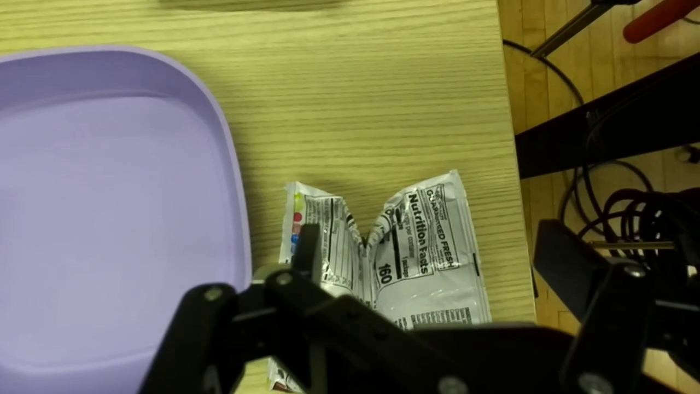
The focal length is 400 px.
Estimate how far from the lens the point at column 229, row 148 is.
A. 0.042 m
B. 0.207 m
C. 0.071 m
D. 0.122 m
B
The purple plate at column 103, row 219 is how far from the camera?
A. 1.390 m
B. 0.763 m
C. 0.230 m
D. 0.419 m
C
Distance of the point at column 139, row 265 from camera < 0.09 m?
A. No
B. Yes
A
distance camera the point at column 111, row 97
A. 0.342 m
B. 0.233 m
B
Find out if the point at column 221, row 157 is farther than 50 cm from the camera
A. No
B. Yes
A
